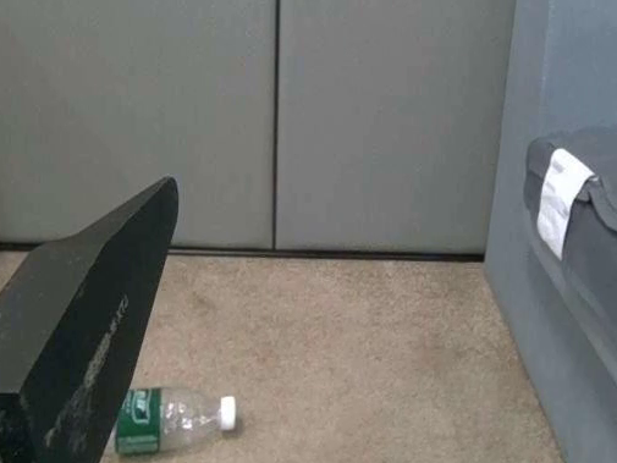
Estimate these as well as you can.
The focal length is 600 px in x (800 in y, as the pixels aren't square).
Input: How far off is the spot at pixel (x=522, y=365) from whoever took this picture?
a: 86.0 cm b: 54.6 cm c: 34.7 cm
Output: a
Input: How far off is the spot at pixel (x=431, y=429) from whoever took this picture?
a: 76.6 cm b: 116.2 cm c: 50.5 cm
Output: a
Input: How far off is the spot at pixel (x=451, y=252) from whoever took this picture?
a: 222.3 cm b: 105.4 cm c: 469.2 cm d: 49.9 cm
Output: b
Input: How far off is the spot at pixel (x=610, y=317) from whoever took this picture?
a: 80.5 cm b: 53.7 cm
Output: b
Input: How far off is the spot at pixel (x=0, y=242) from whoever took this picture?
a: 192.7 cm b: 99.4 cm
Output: b
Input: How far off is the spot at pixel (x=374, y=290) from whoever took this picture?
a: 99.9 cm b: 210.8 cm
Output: a
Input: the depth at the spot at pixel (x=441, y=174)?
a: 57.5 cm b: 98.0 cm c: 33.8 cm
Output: b
